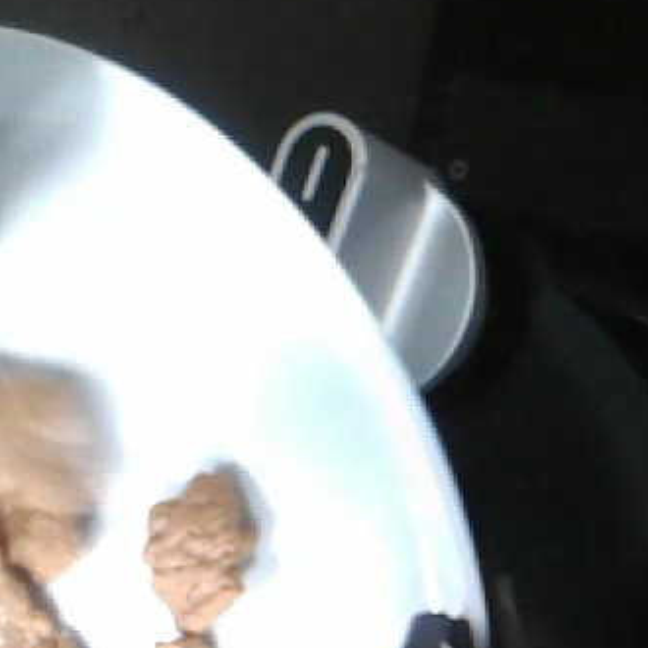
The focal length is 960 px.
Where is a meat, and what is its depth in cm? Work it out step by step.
Pixel: (201, 531)
Edges: (171, 500), (236, 598)
Span in pixels = sqrt((236 - 171)^2 + (598 - 500)^2) = 118 px
Physical span: about 1.7 cm
Distance = focal length * physical span / span in pixels = 960 * 1.7 / 118 = 13.8 cm
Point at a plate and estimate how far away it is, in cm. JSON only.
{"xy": [118, 250], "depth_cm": 13.7}
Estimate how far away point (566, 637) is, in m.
0.165
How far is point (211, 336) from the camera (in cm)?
13.4
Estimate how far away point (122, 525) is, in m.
0.146
